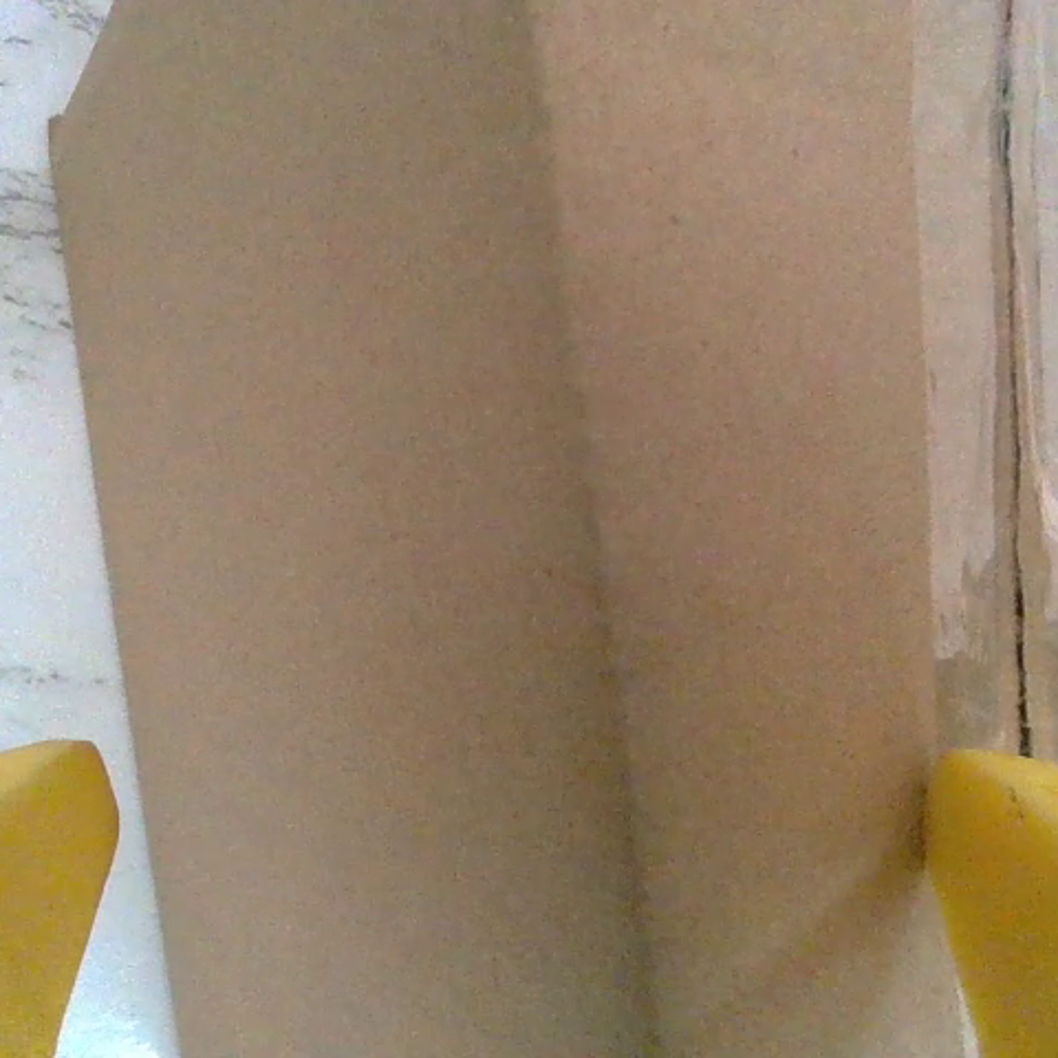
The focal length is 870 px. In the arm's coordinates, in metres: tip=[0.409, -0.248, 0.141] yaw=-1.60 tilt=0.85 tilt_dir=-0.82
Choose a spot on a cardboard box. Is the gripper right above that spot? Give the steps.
Cardboard box: pixel (510, 325)
Going straight down, the gripper lands at: (512, 794)
Gap right in the picture ≈ -0.015 m
Gap up in the picture ≈ 0.046 m
Picture right, in the arm's axes = (cos(yaw), sin(yaw)) = (cos(-1.60), sin(-1.60)) = (-0.029, -1.000)
Picture up, in the arm's axes = (-sin(yaw), cos(yaw)) = (1.000, -0.029)
Move = gap right × picture right + gap up × picture up = -0.015 × (-0.029, -1.000) + 0.046 × (1.000, -0.029) = (0.046, 0.014) m
Goal = tip + move = (0.409, -0.248) + (0.046, 0.014) = (0.455, -0.234) m
Distance to move = √(0.046² + 0.014²) = 0.048 m
Lined up (within 0.02 m)? 0.048 ≥ 0.02, so no
